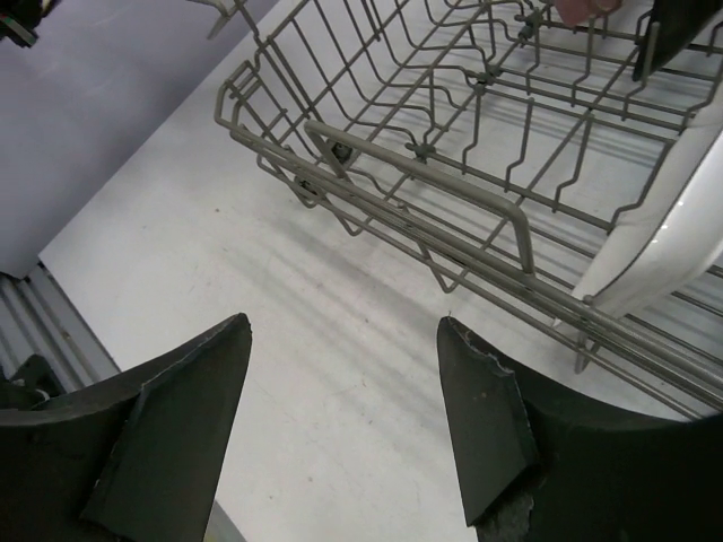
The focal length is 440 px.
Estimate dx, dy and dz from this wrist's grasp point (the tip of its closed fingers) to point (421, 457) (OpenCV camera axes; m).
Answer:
(0.052, 0.119, 0.183)

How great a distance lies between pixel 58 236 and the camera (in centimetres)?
67.2

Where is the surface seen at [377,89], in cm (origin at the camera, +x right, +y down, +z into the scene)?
(2.0, -23.2, 54.5)

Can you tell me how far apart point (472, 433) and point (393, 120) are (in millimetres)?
453

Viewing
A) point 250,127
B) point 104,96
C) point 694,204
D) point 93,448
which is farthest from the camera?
point 104,96

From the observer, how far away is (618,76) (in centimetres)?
39.8

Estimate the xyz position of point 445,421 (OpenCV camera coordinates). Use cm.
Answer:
(6.4, 11.0, 33.8)

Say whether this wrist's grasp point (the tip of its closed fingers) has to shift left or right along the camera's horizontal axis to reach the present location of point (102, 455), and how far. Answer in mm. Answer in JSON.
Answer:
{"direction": "left", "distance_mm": 31}

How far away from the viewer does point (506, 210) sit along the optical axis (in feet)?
0.545

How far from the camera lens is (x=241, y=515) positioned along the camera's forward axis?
0.364m

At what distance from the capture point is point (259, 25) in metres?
0.728

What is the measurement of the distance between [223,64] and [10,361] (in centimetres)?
53.9

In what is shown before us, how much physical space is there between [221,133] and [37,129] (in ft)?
0.852

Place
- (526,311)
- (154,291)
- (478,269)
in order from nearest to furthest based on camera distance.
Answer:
(478,269) < (526,311) < (154,291)

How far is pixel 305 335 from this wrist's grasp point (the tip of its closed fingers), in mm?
279

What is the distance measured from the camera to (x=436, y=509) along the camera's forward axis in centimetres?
31.2

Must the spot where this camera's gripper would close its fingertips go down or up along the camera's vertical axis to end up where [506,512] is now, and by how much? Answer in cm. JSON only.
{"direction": "down", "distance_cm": 2.7}

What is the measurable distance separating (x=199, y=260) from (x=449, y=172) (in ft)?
1.002

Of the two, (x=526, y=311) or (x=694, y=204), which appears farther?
(x=526, y=311)

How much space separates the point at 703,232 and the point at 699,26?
0.836 feet

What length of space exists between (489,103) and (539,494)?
0.456 meters

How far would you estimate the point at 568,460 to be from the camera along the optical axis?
0.057 metres

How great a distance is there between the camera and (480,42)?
490mm

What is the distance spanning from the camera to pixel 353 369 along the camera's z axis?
1.268 feet

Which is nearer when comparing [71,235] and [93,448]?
[93,448]

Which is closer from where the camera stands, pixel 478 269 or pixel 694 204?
pixel 694 204

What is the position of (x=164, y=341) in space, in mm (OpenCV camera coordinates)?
(-218, 71, 486)
